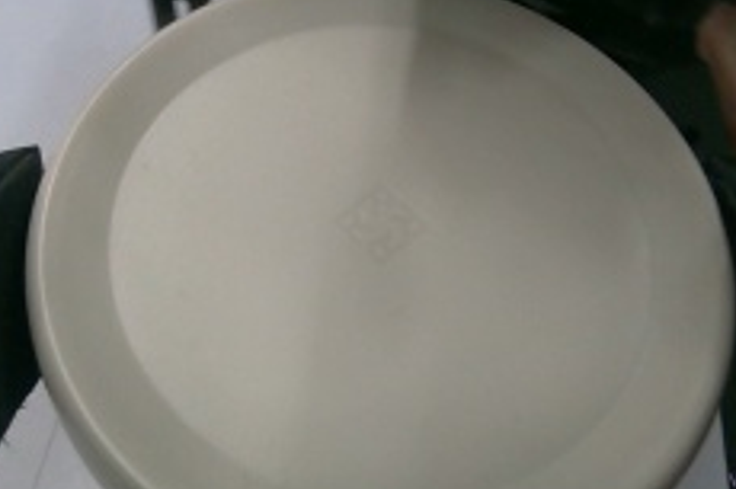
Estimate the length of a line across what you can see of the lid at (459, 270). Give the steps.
Physical size ~ 8.2 cm
Edges: (42, 371), (714, 210)
Apparent size = sqrt((714 - 42)**2 + (371 - 210)**2) = 691 px
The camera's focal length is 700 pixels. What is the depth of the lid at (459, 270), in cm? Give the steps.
Depth = focal length * physical size / apparent size = 700 * 8.2 / 691 = 8.3 cm
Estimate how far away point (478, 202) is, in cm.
8.7
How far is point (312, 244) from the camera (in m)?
0.083
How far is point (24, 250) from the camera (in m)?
0.087
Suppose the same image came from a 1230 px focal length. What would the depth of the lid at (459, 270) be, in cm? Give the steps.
Depth = focal length * physical size / apparent size = 1230 * 8.2 / 691 = 14.6 cm
